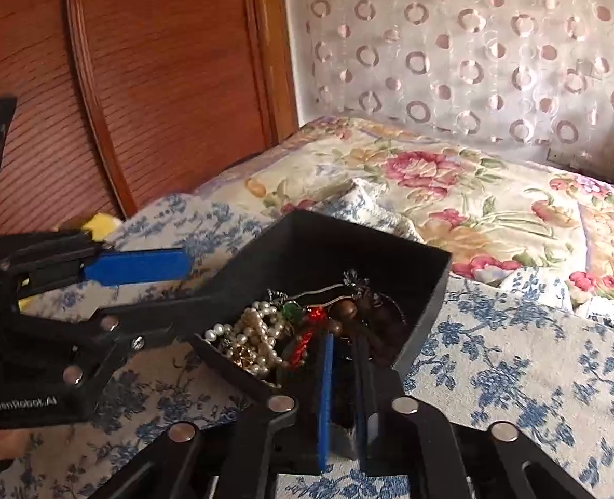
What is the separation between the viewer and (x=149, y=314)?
113 millimetres

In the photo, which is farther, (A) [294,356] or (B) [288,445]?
(A) [294,356]

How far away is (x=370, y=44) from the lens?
1.67 metres

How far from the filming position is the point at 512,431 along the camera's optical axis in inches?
2.28

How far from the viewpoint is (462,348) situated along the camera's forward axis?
0.621 feet

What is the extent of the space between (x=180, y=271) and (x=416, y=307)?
0.484 ft

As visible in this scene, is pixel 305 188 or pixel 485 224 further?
pixel 305 188

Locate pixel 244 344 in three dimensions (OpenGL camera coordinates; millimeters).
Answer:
(-40, -59, -195)

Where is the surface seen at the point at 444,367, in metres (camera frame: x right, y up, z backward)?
(0.087, -0.076, -0.182)

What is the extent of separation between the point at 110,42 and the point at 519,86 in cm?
188.3

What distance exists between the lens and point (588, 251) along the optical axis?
587mm

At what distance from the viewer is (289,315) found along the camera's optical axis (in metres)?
0.21

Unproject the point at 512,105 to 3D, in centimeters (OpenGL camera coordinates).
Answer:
(113.7, 84.4, -141.4)

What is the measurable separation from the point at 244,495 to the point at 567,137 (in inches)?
80.88

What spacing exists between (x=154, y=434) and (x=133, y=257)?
0.12 m

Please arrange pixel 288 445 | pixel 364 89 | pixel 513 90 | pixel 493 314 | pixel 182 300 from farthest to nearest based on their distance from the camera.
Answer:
1. pixel 364 89
2. pixel 513 90
3. pixel 493 314
4. pixel 182 300
5. pixel 288 445

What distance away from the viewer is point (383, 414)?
75 millimetres

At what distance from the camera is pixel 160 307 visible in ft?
0.39

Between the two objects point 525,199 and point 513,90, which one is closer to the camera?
point 525,199

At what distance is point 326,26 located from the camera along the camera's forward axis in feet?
5.66

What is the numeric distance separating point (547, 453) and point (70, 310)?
0.44 m

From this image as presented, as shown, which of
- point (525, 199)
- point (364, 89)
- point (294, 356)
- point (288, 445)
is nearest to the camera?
point (288, 445)

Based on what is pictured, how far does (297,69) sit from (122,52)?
63.61 inches
